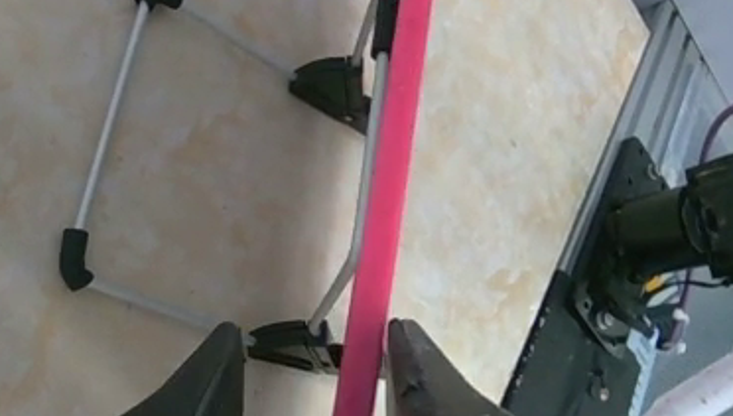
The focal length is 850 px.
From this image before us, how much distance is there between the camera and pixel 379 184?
153 mm

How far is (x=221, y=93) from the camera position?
43.3 cm

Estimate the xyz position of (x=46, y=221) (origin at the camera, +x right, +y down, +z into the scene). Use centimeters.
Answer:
(-13.5, 0.6, 34.9)

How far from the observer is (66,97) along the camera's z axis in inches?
14.50

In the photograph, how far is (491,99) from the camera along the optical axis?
0.611m

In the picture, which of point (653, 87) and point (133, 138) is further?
point (653, 87)

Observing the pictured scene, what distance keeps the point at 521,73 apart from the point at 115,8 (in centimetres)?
34.3

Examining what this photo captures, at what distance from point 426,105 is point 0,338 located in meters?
0.316

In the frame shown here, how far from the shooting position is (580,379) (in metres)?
0.605

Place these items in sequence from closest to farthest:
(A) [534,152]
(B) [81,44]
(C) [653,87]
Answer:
(B) [81,44] → (A) [534,152] → (C) [653,87]

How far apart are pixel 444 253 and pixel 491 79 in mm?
151

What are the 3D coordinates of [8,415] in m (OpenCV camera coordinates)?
(-0.139, 0.080, 0.319)

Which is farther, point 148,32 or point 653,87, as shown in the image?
point 653,87

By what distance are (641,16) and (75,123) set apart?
68.0 centimetres

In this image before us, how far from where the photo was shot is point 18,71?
1.163ft

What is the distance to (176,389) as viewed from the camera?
110mm

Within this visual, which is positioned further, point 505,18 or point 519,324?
point 505,18

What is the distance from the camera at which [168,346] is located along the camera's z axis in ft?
1.241

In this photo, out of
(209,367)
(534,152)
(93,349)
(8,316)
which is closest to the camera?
(209,367)

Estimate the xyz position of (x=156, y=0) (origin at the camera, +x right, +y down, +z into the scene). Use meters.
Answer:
(-0.102, -0.099, 0.407)

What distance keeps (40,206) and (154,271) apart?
60 mm

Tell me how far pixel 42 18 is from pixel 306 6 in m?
0.168

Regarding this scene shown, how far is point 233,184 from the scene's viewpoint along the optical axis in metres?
0.426
